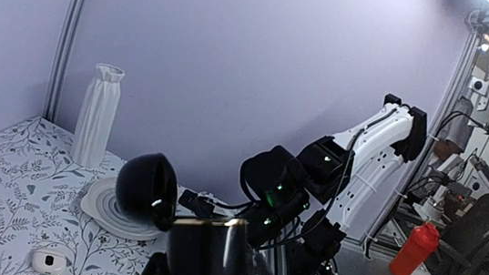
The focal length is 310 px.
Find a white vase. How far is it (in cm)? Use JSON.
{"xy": [96, 117], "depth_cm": 65.7}
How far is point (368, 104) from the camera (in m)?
0.703
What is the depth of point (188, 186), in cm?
83.5
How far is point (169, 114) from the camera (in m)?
0.802
